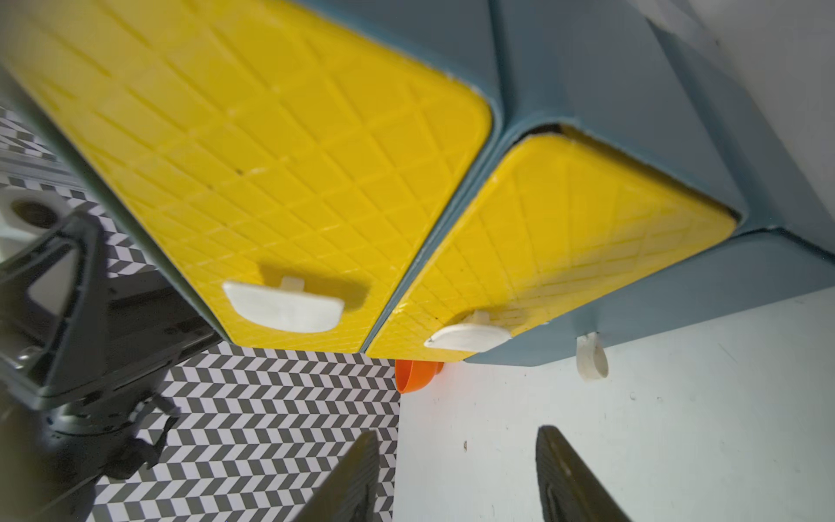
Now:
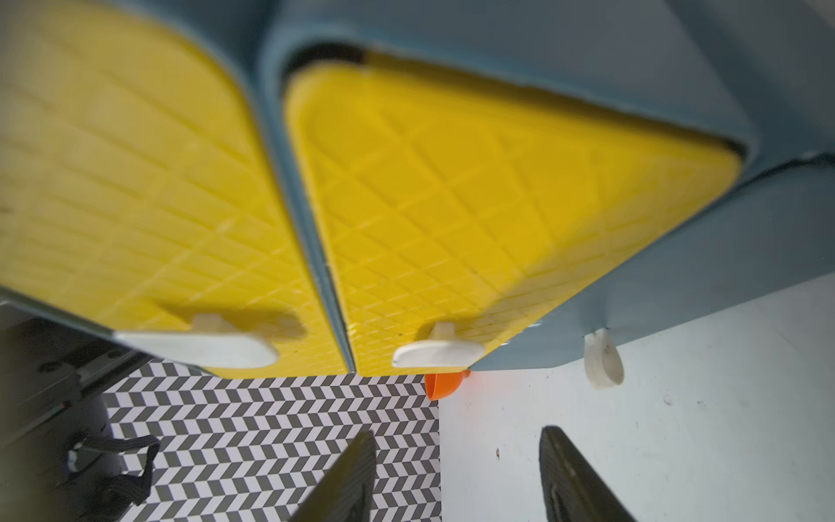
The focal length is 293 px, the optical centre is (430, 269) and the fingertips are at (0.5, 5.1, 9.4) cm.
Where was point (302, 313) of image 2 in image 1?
[376, 287]
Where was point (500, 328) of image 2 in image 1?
[520, 322]
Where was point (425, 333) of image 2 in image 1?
[459, 319]
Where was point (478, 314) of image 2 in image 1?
[512, 307]
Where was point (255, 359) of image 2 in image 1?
[319, 323]
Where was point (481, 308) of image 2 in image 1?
[519, 302]
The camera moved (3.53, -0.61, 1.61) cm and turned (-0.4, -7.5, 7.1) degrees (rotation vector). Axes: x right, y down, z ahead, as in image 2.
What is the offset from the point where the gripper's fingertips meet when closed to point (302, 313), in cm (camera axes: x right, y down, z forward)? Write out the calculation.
Same point in image 1: (376, 287)
Lens distortion: small
With the camera's turn undone = (376, 287) rotated by (0.4, 7.5, -7.1) degrees = (417, 289)
Parallax in x = 417 − 302 = 115 px
Pixels from centre = 417 − 430 = -13 px
Depth = (focal length × move right − pixels from centre × move ahead) / parallax = (293 × 3.53 − (-13) × 1.61) / 115 = (1034.29 − (-20.93)) / 115 = 1055.22 / 115 = 9.2 cm
Right of the camera = (x − centre x) × depth / focal length = (302 − 430) × 9.2 / 293 = -4.0 cm
Down from the camera = (y − centre y) × depth / focal length = (313 − 269) × 9.2 / 293 = 1.4 cm
Offset = (right, down, depth) − fingertips = (-4.0, 1.4, 9.2) − (0.5, 5.1, 9.4) = (-4.5, -3.7, -0.2) cm
Is that point where the fingertips would close? no
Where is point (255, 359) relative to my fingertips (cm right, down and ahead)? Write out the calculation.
Same point in image 1: (319, 323)
Lens distortion: small
With the camera's turn undone = (319, 323) rotated by (0.4, 7.5, -7.1) degrees = (368, 329)
Parallax in x = 368 − 255 = 113 px
Pixels from centre = 368 − 430 = -62 px
Depth = (focal length × move right − pixels from centre × move ahead) / parallax = (293 × 3.53 − (-62) × 1.61) / 113 = (1034.29 − (-99.82)) / 113 = 1134.11 / 113 = 10.0 cm
Right of the camera ≈ -6.0 cm
Down from the camera ≈ 2.9 cm
Offset = (right, down, depth) − fingertips = (-6.0, 2.9, 10.0) − (0.5, 5.1, 9.4) = (-6.5, -2.2, 0.6) cm
Is that point where the fingertips would close? no
